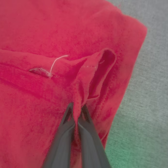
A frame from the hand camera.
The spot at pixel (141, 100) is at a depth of 12 cm.
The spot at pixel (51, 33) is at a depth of 12 cm.
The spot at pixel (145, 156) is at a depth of 11 cm.
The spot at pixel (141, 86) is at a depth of 12 cm.
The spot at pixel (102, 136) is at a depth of 10 cm.
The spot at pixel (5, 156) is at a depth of 9 cm.
